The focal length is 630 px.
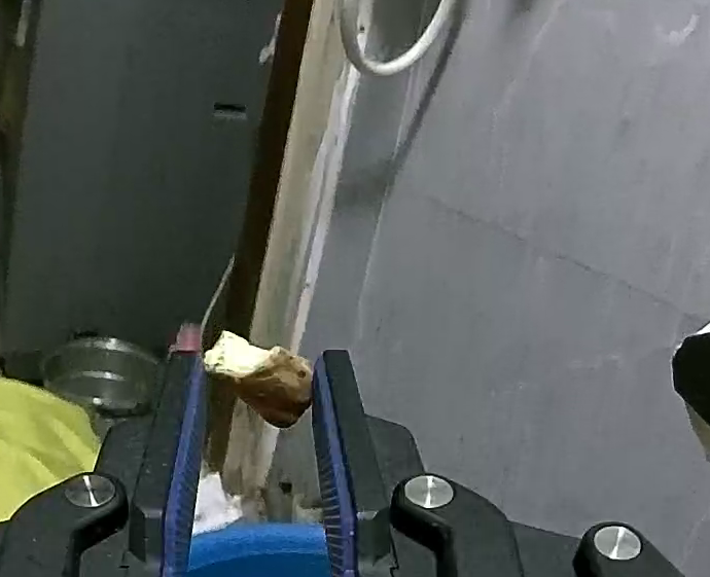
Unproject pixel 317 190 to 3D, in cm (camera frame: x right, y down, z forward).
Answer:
(-5.1, -13.5, 86.6)

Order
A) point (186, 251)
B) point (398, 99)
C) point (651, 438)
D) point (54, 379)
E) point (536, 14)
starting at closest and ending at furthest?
point (651, 438)
point (536, 14)
point (398, 99)
point (54, 379)
point (186, 251)

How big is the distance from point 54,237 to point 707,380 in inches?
42.36

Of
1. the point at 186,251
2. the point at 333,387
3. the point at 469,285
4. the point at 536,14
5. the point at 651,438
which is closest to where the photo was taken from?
the point at 333,387

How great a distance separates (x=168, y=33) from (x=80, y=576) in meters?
1.097

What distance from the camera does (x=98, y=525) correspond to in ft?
0.245

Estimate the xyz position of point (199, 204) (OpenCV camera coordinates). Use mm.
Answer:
(-296, -160, 1170)

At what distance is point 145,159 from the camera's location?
3.523 ft

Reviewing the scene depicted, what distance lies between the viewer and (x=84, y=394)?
99.1cm

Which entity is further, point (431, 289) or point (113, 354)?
point (113, 354)

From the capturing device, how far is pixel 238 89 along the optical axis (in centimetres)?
113.6

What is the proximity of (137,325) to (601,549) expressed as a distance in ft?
3.918

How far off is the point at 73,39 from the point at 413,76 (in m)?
0.558

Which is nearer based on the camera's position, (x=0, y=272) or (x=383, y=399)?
(x=383, y=399)

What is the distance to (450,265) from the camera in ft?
2.683

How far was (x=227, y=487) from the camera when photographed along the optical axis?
3.341 feet

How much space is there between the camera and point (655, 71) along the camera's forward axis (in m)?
0.567

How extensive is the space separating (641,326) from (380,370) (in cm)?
42.7

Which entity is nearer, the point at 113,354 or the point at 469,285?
the point at 469,285

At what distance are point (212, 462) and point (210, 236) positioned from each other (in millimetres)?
439

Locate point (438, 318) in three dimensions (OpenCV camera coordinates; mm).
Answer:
(112, 40, 834)

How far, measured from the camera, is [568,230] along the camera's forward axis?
0.668m

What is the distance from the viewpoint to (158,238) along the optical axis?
114.4 cm
